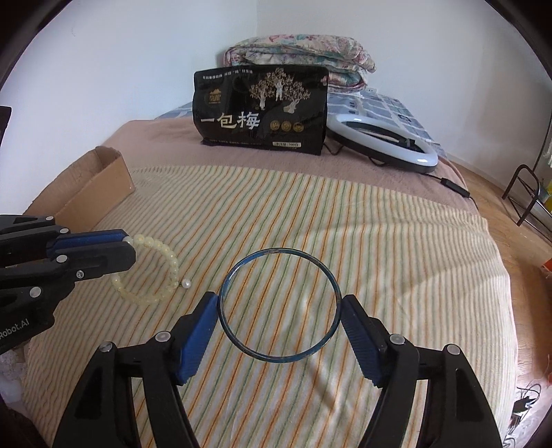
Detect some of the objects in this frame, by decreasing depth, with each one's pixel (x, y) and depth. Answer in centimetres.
- white ring light: [427, 161], 29.3 cm
- black snack bag: [283, 107], 28.7 cm

